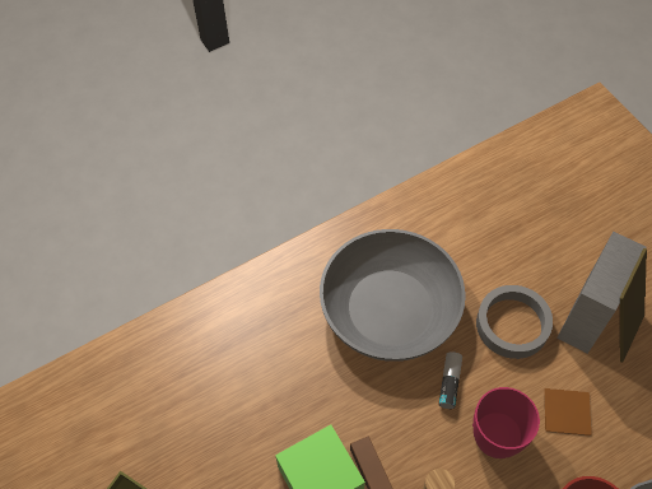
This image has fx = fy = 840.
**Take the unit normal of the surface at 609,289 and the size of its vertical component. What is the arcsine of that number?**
90°

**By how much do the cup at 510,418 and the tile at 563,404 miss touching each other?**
3 cm

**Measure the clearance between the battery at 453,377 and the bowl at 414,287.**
2 cm

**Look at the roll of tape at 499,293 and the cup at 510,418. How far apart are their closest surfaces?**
7 cm

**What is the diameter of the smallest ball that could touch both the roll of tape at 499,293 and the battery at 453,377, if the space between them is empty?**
4 cm

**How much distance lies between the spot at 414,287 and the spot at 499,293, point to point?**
11 cm

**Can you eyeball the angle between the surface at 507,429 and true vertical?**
90°

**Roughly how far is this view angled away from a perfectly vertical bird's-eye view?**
30°

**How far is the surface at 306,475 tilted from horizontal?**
0°

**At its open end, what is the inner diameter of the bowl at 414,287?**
18 cm

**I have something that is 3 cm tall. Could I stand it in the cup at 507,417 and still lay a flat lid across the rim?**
Yes

